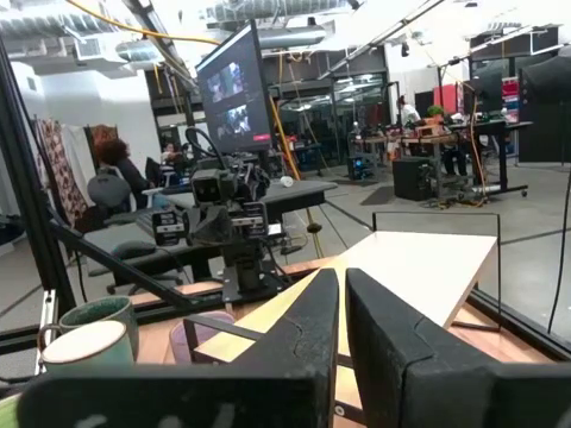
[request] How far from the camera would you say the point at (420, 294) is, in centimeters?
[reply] 39.5
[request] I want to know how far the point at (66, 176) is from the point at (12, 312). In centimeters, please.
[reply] 135.8
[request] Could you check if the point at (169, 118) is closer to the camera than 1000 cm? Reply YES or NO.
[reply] YES
